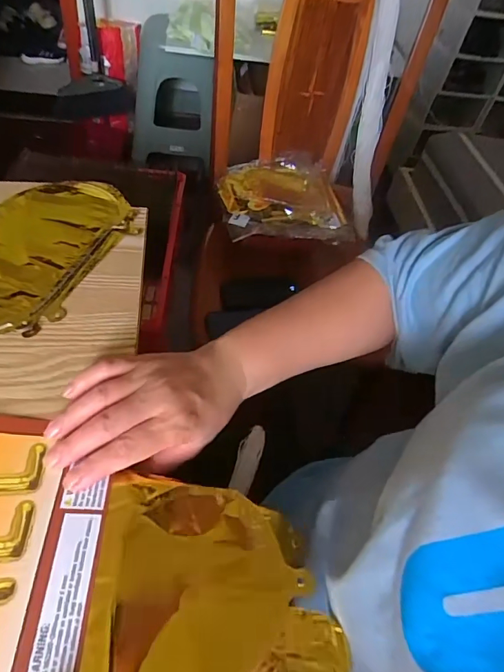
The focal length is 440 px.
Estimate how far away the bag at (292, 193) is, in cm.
94.8
